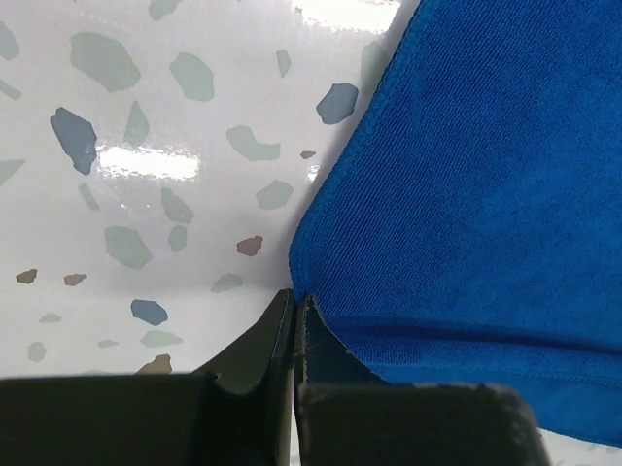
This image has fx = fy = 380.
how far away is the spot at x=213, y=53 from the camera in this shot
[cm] 12.0 centimeters
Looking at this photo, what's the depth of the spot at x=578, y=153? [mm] 149 millimeters
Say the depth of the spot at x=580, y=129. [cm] 14.4 centimeters
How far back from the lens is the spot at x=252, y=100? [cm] 12.8 centimeters
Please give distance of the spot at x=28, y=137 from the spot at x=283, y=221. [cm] 9.0 centimeters
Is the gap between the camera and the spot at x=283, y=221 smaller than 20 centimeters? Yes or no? yes
